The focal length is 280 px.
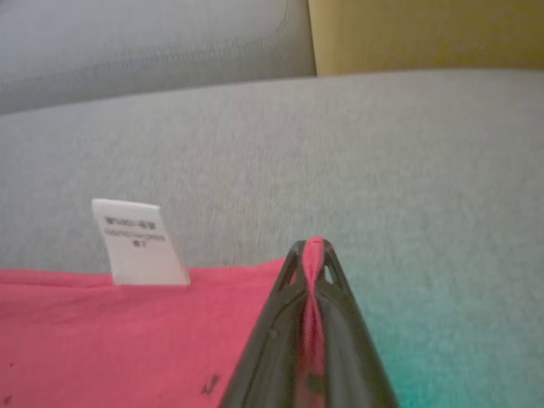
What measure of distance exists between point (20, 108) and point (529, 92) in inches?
23.67

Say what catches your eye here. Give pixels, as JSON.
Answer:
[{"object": "white care label", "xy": [137, 241]}]

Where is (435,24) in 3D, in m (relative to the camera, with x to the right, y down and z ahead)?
(0.165, -0.183, 0.273)

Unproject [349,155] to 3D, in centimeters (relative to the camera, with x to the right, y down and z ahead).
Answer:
(4.8, -3.0, 17.3)

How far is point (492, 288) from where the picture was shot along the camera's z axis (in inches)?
4.37

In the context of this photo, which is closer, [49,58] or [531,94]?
[531,94]

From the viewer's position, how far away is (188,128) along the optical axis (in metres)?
0.22

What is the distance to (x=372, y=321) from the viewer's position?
0.11 meters

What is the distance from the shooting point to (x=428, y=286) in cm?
11.6

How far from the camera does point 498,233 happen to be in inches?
4.95

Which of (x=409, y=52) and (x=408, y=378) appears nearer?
(x=408, y=378)

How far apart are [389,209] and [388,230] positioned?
13 millimetres

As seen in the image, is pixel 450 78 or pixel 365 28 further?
pixel 365 28

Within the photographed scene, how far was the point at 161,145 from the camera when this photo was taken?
0.21m

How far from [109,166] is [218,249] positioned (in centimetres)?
10.7

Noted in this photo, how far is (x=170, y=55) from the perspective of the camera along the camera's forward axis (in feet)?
1.25

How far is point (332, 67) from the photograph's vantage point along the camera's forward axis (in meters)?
0.35

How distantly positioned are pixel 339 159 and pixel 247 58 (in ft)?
0.89
